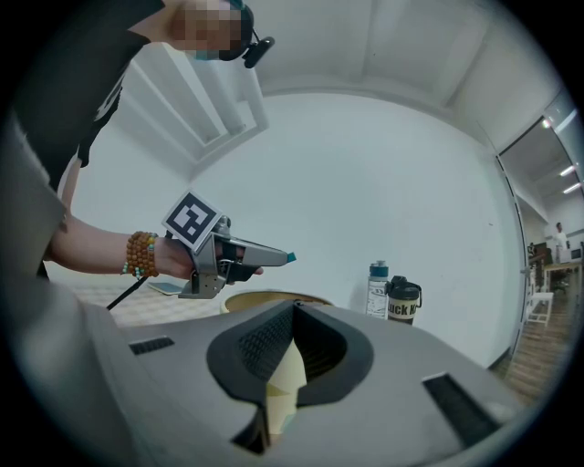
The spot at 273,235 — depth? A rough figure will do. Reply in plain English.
The spot at 273,235 has a depth from the camera of 65 centimeters.
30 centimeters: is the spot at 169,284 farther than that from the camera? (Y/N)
Y
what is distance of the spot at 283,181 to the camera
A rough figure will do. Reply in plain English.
The spot at 283,181 has a depth from the camera of 72 centimeters.
